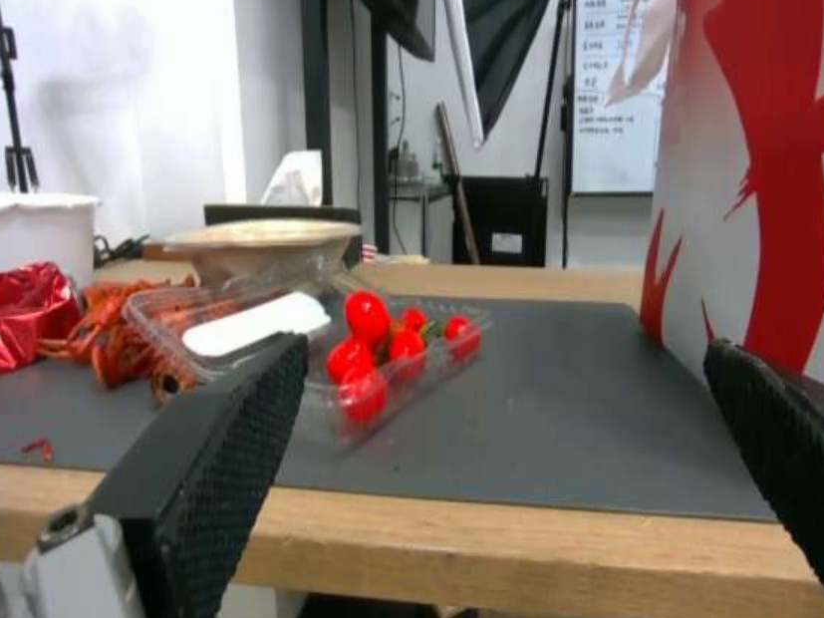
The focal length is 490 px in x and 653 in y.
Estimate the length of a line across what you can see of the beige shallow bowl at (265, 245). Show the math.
Physical size ≈ 19.3 cm
Opposite edges: (190, 258), (359, 229)
Size in pixels = √((359 - 190)² + (258 - 229)²) = 171 px
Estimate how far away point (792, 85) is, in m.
0.250
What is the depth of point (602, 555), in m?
0.210
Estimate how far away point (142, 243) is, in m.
0.864
